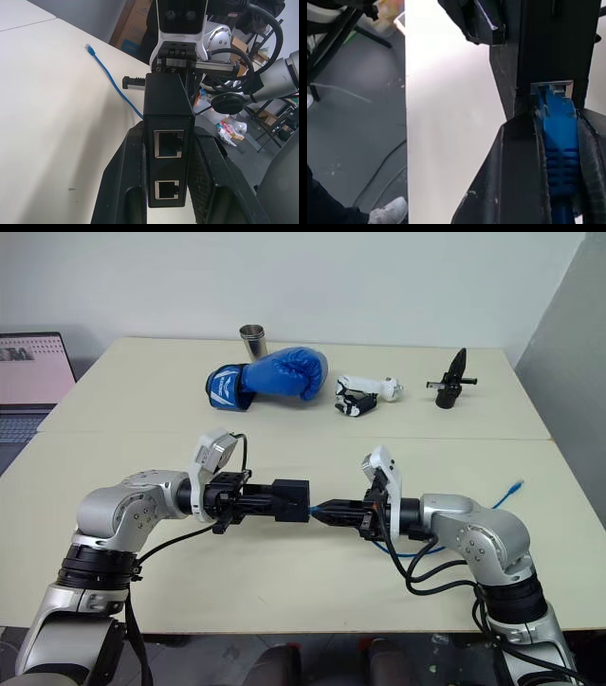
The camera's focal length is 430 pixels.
The scene depth at the spot at pixel <546, 11> is 0.09 metres.
Of the spot at pixel <433, 213> and the spot at pixel <567, 37>, the one nearer the lens is the spot at pixel <567, 37>.
The spot at pixel <482, 175> sits 0.08 metres from the camera.
From the camera's viewpoint, the closer of the spot at pixel <437, 217> and the spot at pixel <599, 173> is the spot at pixel <599, 173>.
